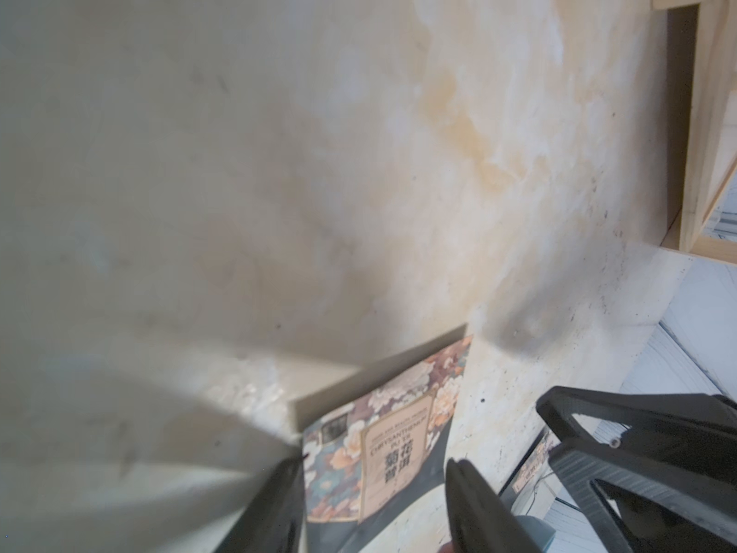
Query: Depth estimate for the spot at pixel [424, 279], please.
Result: 10.1 cm.
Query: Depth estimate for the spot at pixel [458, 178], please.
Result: 9.4 cm.
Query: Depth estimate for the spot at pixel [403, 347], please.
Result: 10.6 cm.
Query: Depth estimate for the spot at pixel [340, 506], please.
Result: 11.1 cm.
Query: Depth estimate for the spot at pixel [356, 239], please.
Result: 7.8 cm.
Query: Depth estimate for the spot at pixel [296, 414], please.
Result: 8.5 cm.
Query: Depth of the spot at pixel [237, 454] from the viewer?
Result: 7.7 cm.
